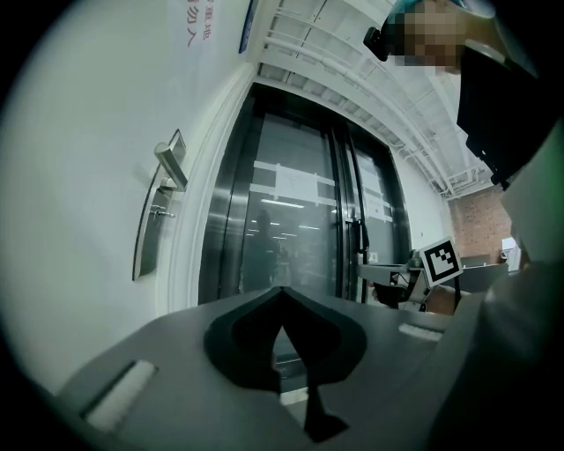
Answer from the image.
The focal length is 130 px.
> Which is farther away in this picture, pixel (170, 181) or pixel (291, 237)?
pixel (291, 237)
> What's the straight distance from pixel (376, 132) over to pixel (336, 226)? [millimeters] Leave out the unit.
1587
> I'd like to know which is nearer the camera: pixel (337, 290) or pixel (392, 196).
pixel (337, 290)
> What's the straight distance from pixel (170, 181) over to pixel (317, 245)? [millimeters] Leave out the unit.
818
